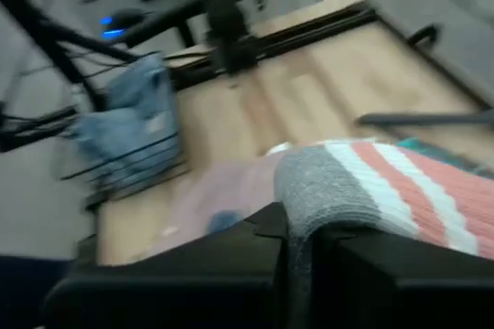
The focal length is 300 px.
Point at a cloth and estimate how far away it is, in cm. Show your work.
Pixel: (114, 132)
Endpoints: (89, 161), (174, 98)
Span in the image = √((174 - 89)² + (161 - 98)²) = 106 px
Actual span ≈ 19.8 cm
Depth = focal length · actual span / span in the image = 300 · 19.8 / 106 = 56.0 cm
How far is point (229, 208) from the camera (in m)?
0.511
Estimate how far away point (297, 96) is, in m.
0.656
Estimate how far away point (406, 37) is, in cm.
67.2
